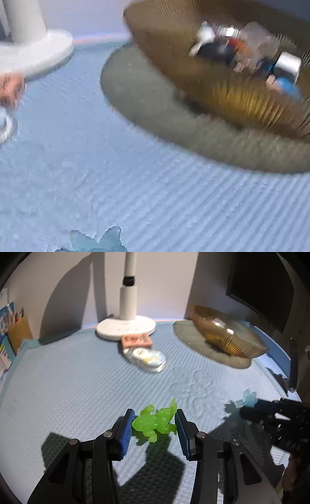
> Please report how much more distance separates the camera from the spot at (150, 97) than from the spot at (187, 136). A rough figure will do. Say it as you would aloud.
four centimetres
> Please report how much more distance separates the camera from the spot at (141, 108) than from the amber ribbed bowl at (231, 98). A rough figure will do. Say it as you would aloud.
seven centimetres
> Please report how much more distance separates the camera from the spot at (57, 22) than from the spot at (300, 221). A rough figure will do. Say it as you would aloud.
twenty-four centimetres
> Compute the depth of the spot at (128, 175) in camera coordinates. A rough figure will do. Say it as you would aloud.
nineteen centimetres
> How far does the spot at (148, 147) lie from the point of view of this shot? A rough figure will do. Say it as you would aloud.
twenty-one centimetres
